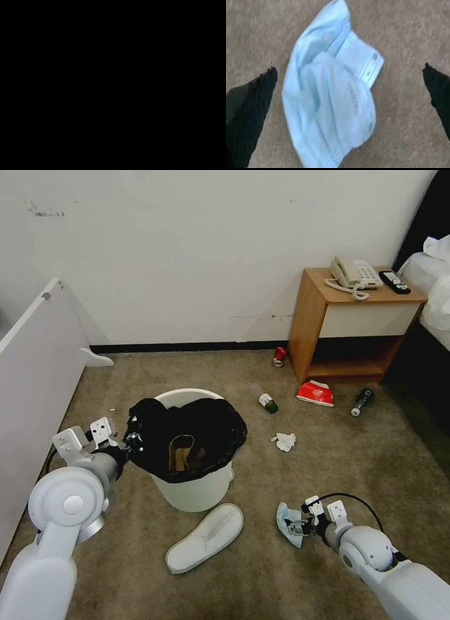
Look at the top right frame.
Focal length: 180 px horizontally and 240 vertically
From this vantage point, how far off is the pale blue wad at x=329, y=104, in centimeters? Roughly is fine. Approximately 18 centimeters.
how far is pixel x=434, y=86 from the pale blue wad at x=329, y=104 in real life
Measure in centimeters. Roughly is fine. Best guess: 10 centimeters.
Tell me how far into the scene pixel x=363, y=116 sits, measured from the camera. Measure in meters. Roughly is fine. Depth: 0.18 meters.
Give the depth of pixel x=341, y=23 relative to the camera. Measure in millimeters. Close to 194 millimeters.
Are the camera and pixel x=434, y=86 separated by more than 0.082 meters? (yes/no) yes
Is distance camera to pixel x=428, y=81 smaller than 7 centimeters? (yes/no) no
